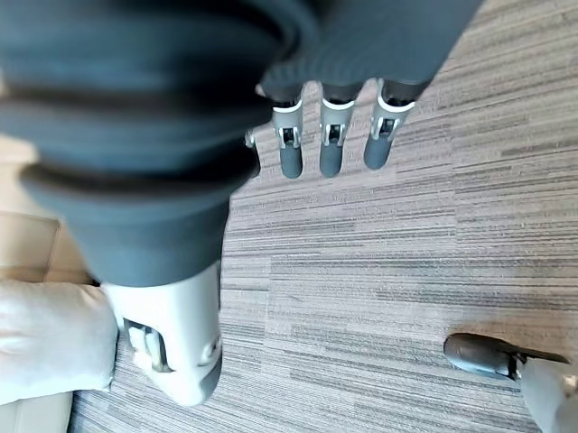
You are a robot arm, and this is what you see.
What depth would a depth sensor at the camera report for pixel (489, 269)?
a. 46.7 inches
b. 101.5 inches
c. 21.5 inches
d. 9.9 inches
c. 21.5 inches
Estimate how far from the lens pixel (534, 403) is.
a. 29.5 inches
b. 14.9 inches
b. 14.9 inches
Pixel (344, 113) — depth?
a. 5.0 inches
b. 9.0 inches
a. 5.0 inches
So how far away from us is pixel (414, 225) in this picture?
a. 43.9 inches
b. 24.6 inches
b. 24.6 inches
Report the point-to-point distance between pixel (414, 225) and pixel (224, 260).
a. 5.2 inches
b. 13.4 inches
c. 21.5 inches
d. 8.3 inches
c. 21.5 inches
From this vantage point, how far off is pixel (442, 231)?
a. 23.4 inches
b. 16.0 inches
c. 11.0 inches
a. 23.4 inches
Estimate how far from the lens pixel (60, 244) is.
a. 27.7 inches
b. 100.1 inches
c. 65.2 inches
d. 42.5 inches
d. 42.5 inches
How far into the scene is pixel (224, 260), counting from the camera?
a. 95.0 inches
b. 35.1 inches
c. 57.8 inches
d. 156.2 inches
b. 35.1 inches
